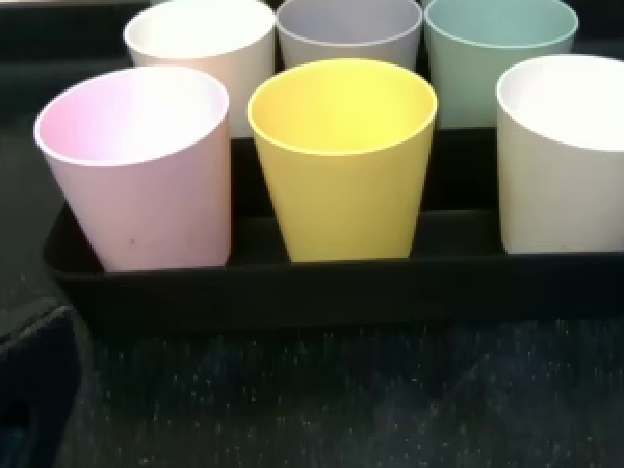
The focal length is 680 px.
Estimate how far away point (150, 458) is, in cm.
24.1
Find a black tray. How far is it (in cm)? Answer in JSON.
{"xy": [377, 288], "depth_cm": 27.4}
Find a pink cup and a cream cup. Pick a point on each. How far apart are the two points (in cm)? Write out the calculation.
Pink cup: at (138, 163), depth: about 23.9 cm
Cream cup: at (589, 150), depth: about 24.5 cm
Difference across the image: about 16.2 cm
Depth difference = 24.5 - 23.9 = 0.6 cm
Total distance = sqrt(difference across the image^2 + depth difference^2) = sqrt(16.2^2 + 0.6^2) = 16.2 cm
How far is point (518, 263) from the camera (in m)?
0.266
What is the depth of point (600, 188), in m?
0.255
